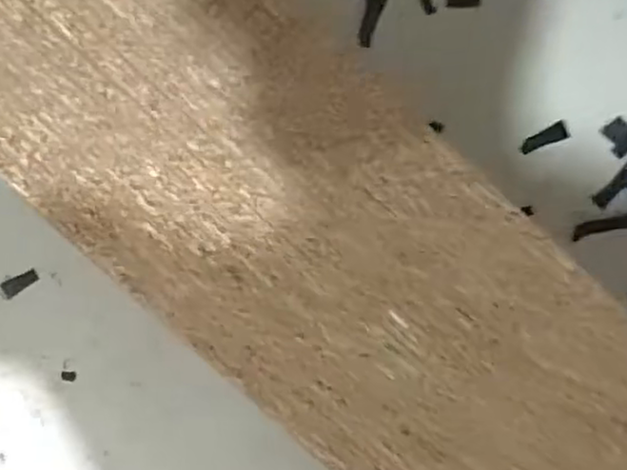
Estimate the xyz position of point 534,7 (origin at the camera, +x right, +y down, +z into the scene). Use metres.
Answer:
(0.132, -0.137, 0.425)

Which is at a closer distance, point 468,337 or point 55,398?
point 468,337

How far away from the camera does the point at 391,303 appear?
0.345m

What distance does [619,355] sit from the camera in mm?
356

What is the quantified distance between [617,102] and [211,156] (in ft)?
0.851

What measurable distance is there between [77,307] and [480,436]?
253 mm

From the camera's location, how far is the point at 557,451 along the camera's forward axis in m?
0.360

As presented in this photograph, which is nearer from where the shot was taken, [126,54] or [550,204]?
[126,54]

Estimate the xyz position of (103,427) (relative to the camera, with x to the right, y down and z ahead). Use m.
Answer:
(-0.139, 0.127, 0.449)

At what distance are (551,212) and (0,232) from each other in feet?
1.145

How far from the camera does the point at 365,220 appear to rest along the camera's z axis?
1.111 feet

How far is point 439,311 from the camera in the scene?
13.71 inches

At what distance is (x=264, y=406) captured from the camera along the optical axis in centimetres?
35.1

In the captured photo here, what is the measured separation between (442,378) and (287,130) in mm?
145

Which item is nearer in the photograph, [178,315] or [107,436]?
[178,315]

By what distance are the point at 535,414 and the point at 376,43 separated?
0.749 feet

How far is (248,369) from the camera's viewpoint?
345 millimetres

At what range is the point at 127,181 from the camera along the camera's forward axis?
32.8 cm

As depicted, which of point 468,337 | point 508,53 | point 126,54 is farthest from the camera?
point 508,53

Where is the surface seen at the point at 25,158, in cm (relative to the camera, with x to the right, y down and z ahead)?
(-13.9, -3.7, 32.1)

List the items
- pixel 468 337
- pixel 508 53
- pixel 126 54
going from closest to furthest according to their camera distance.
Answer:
1. pixel 126 54
2. pixel 468 337
3. pixel 508 53

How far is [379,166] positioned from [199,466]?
24.9 centimetres

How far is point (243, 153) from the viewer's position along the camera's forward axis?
33.0 cm
